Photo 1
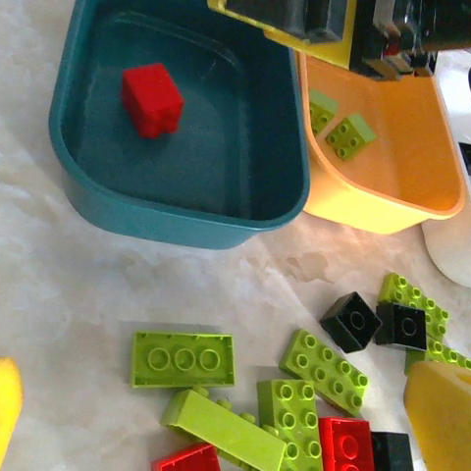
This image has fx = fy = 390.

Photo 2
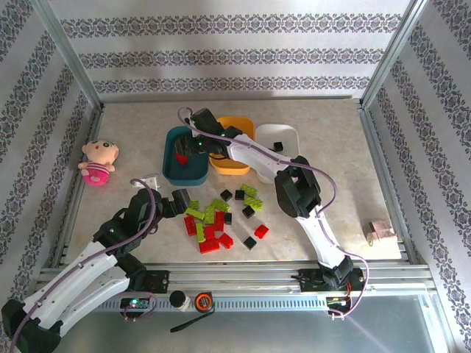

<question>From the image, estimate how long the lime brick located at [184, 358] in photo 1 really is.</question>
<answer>It's about 0.063 metres long.</answer>
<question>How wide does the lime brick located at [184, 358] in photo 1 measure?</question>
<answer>Looks like 0.032 metres.</answer>
